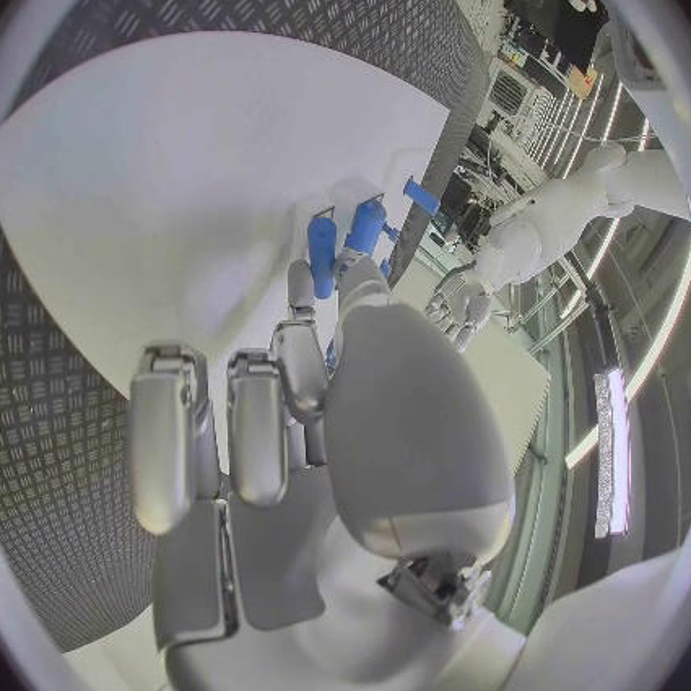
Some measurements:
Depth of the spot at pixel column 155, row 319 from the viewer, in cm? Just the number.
6.9

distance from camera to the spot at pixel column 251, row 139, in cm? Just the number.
6.3

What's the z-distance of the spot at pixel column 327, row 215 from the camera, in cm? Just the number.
11.6

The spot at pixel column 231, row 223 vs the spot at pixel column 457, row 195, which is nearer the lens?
spot at pixel column 231, row 223

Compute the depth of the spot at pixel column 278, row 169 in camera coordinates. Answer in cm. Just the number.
8.3

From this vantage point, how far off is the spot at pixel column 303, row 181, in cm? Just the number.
9.9

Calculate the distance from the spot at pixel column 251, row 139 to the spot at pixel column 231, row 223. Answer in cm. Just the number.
2.9

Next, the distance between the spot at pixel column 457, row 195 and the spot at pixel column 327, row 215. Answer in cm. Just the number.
192.5

